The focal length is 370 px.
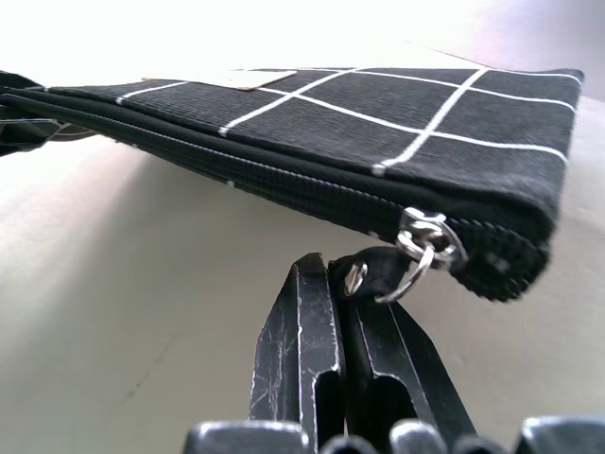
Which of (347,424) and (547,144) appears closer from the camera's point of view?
(347,424)

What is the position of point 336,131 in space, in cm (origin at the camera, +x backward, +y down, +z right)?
(-9.4, -2.4, 1.0)

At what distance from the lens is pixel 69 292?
0.19 metres

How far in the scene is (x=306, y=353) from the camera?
6.1cm

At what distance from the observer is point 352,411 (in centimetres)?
6.3

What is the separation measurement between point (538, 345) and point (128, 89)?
15.6 cm

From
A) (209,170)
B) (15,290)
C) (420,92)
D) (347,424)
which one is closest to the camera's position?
(347,424)

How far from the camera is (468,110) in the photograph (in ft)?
0.36

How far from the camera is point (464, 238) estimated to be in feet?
0.21

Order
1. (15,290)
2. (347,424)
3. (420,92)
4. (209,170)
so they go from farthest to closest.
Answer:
(15,290)
(420,92)
(209,170)
(347,424)

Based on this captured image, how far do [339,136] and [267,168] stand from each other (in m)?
0.02

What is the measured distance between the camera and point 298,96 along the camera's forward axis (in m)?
0.12

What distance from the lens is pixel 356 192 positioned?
2.78 inches

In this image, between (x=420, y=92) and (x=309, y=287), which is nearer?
(x=309, y=287)

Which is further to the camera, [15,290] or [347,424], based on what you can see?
[15,290]

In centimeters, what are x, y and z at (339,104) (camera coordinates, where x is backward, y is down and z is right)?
(-11.5, -3.8, 1.3)

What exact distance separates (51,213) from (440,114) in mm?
224

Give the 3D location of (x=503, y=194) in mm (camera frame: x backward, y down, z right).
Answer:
(-66, -6, 37)

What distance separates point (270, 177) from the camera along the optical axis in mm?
79

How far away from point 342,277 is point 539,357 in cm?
8.1

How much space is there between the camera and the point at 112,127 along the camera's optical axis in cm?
10.6

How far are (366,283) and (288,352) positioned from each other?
0.069 feet

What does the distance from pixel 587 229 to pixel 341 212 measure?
11.2 centimetres
